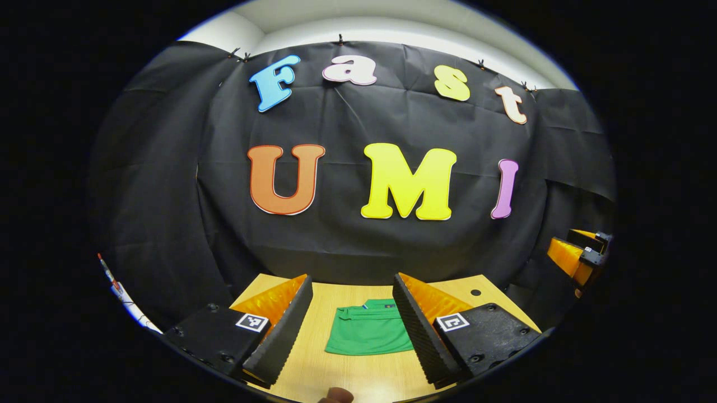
Query: Do you see a green shirt anywhere? Reply YES or NO.
Result: YES
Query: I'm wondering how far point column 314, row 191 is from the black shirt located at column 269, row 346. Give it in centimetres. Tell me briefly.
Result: I can't see the black shirt here.
